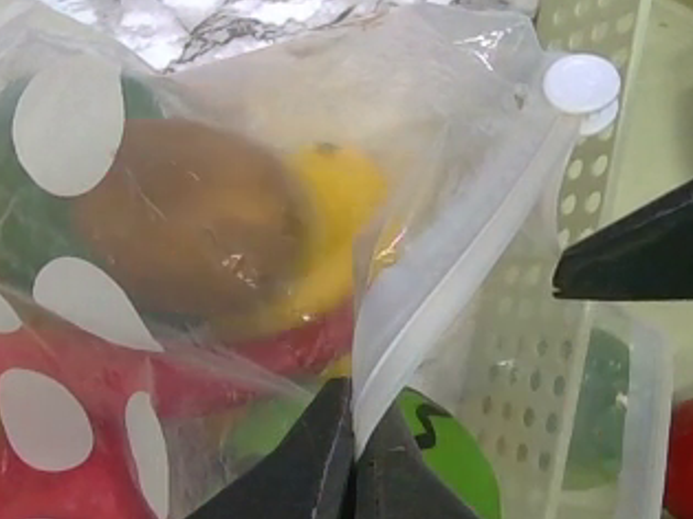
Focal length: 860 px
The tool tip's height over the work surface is 7.8 inches.
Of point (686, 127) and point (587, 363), point (587, 363) is higher.
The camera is 13.1 inches above the work surface.
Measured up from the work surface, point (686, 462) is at 1.8 inches.
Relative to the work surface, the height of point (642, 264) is 7.7 inches.
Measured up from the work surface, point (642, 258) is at 7.8 inches.
